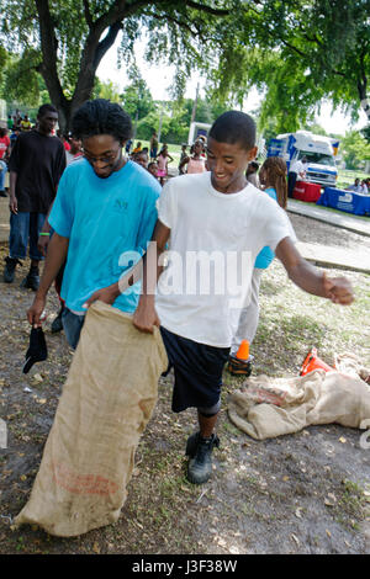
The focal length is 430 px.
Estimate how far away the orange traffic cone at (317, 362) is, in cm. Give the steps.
Endpoints: (300, 369), (334, 369)
Real span ≈ 33.5 cm
Apparent span = 334 − 300 = 34 px
Depth = focal length × real span ÷ apparent span = 430 × 33.5 ÷ 34 = 423.7 cm
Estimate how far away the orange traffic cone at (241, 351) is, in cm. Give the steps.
Endpoints: (247, 340), (239, 360)
Real span ≈ 19.6 cm
Apparent span = √((247 − 239)² + (360 − 340)²) = 22 px
Depth = focal length × real span ÷ apparent span = 430 × 19.6 ÷ 22 = 383.1 cm
